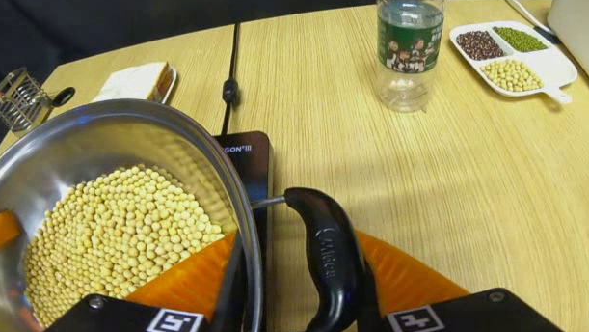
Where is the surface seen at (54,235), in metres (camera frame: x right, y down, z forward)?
(-0.201, 0.083, 0.200)

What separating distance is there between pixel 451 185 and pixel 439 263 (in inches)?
3.02

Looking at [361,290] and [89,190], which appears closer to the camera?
[361,290]

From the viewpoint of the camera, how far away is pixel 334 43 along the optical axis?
380mm

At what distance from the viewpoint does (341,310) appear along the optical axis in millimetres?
98

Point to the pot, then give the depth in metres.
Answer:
[96,143], 0.212 metres

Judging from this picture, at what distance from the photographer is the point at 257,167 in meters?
0.228

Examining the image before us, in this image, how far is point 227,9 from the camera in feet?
1.553

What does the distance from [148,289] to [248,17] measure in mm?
531

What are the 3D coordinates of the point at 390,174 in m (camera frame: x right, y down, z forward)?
(0.082, 0.010, 0.257)

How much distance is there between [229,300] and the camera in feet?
0.310

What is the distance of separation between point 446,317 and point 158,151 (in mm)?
199

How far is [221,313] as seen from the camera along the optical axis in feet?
0.283

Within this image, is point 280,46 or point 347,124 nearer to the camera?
point 347,124

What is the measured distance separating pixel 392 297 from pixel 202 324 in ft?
0.192

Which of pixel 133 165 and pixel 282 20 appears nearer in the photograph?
pixel 133 165

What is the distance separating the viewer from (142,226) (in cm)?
19.7

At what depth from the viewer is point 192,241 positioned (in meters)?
0.188

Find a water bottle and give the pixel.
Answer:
(410, 13)
